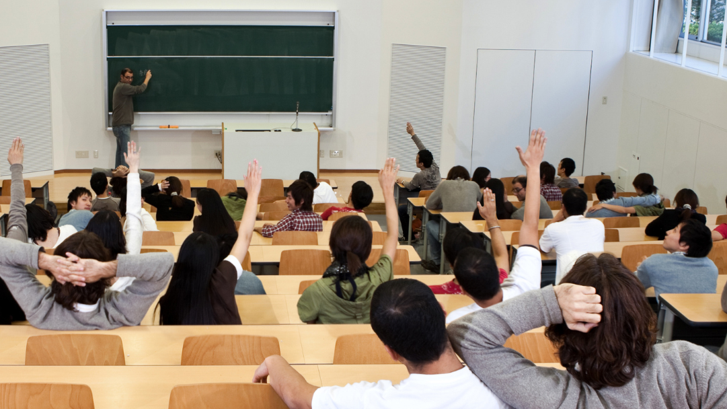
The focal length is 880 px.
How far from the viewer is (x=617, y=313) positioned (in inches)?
106

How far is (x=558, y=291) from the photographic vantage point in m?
2.74

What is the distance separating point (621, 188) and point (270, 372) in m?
10.5

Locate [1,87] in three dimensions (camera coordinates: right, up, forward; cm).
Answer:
(-487, 159, 1134)

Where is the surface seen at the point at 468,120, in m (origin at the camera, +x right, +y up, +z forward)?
(1.42, 1.16, 12.55)

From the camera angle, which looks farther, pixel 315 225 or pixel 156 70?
pixel 156 70

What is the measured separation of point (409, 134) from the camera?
41.8ft

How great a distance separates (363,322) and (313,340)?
0.51m

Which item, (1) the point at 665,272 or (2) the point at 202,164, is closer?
(1) the point at 665,272

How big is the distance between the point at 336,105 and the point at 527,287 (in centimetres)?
869

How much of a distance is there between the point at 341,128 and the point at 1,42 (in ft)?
16.0

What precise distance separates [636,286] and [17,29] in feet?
34.5

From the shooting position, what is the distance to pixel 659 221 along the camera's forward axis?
7.21 metres

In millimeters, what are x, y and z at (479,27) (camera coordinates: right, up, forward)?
(1539, 2396, 12266)

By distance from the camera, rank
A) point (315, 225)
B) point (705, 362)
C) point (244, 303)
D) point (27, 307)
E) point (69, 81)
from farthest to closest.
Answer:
point (69, 81) → point (315, 225) → point (244, 303) → point (27, 307) → point (705, 362)

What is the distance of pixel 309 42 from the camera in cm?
1239

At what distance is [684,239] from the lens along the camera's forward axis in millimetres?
5745

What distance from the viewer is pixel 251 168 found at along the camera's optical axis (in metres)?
4.91

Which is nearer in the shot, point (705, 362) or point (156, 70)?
point (705, 362)

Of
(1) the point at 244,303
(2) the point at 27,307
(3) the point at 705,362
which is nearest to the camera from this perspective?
(3) the point at 705,362

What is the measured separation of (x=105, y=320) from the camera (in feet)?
13.4

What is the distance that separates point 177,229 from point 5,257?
11.9ft

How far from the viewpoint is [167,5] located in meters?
12.0
